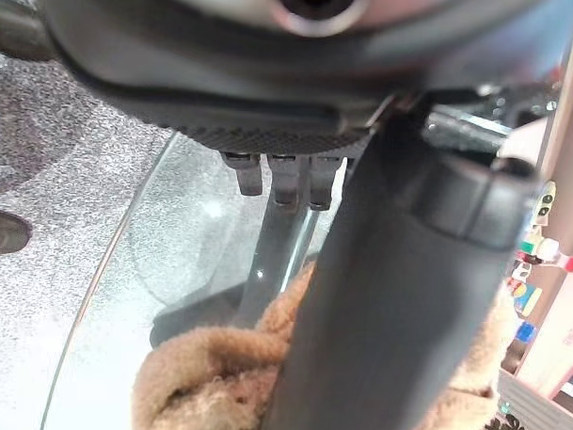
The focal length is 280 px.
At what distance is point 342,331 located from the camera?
6.8 centimetres

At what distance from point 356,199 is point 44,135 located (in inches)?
23.01

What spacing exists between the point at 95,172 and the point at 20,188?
107 mm

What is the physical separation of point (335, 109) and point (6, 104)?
582 millimetres

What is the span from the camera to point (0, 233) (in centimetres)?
46.1

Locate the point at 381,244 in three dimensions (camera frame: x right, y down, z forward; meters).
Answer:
(0.021, 0.006, 0.062)

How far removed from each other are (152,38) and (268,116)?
0.024 meters

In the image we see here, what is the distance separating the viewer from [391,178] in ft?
0.201

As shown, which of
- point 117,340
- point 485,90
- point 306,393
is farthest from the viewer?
point 117,340

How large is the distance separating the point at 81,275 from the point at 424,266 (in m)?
0.677

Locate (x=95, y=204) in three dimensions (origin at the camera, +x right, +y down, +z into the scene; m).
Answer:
(-0.352, -0.019, 0.550)

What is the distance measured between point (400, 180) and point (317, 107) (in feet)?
0.077

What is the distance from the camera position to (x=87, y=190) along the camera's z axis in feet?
1.757

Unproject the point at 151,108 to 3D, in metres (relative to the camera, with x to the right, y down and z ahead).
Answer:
(-0.029, -0.023, 0.063)

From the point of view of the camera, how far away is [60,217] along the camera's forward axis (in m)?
0.525

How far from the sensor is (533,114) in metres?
0.058

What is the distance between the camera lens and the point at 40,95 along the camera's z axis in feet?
1.506

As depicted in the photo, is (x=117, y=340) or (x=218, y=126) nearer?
(x=218, y=126)

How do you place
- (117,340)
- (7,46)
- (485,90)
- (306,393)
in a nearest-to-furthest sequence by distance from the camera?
(485,90) → (306,393) → (7,46) → (117,340)

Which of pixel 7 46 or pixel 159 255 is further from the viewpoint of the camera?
pixel 159 255

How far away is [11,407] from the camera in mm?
565

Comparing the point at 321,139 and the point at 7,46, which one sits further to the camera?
the point at 7,46

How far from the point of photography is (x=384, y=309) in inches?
2.46
